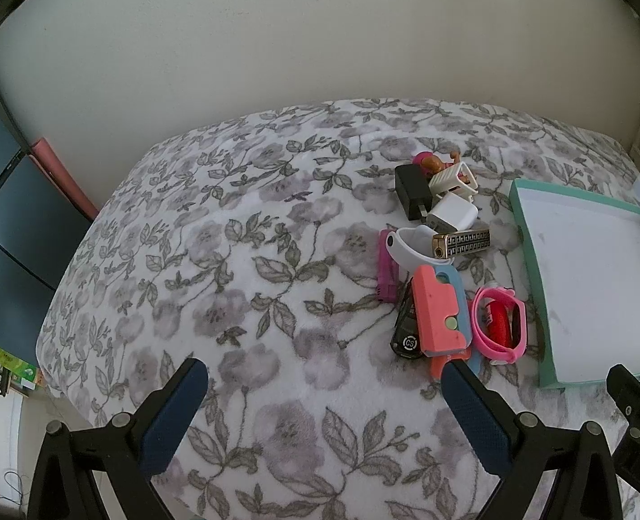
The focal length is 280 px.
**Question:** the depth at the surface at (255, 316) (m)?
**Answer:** 0.270 metres.

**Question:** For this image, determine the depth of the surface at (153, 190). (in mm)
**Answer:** 503 millimetres.

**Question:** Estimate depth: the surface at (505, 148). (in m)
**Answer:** 0.311 metres.

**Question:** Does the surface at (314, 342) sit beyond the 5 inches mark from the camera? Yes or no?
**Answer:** Yes.

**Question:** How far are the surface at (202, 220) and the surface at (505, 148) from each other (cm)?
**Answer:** 45.5 centimetres.

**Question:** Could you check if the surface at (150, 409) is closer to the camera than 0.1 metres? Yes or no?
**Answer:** Yes.

